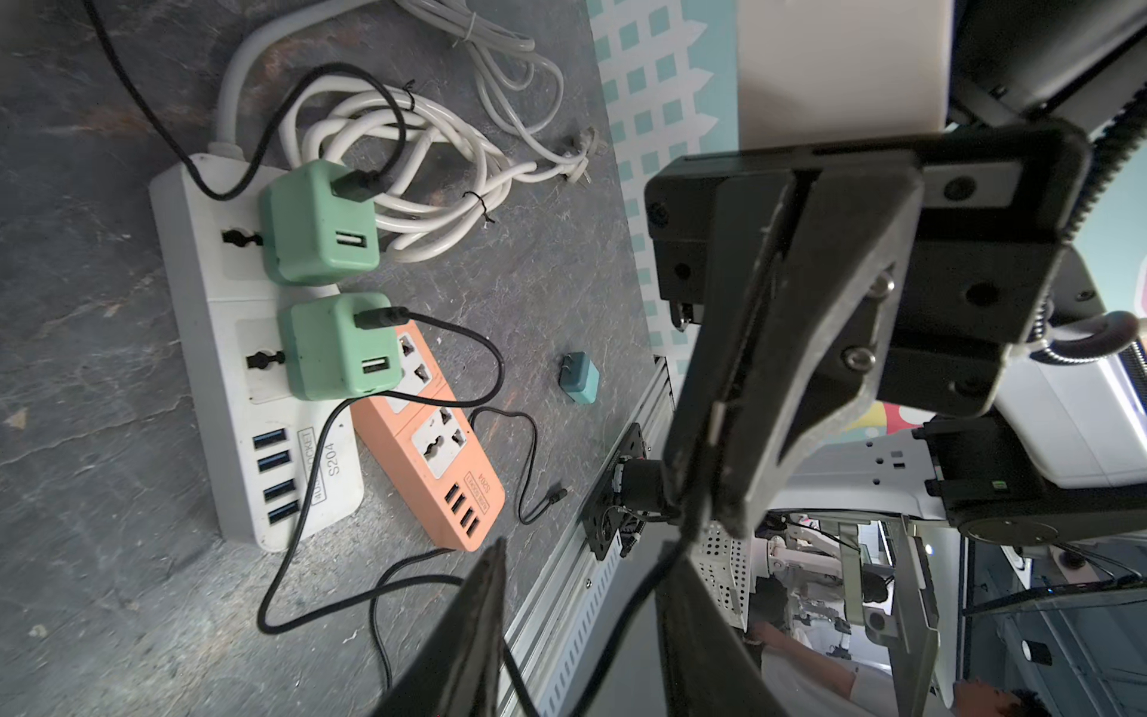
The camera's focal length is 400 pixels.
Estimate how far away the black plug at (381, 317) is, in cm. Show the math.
Physical size ≈ 2.2 cm
Edges: (354, 321), (409, 314)
Size in pixels = √((409 − 354)² + (321 − 314)²) = 55 px
Depth = focal length × physical size / size in pixels = 400 × 2.2 / 55 = 16.0 cm
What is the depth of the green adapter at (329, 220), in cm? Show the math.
Physical size ≈ 4.8 cm
Edges: (262, 230), (374, 215)
Size in pixels = √((374 − 262)² + (230 − 215)²) = 113 px
Depth = focal length × physical size / size in pixels = 400 × 4.8 / 113 = 17.0 cm
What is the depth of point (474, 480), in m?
0.28
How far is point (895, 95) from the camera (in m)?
0.10
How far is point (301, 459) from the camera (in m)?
0.18
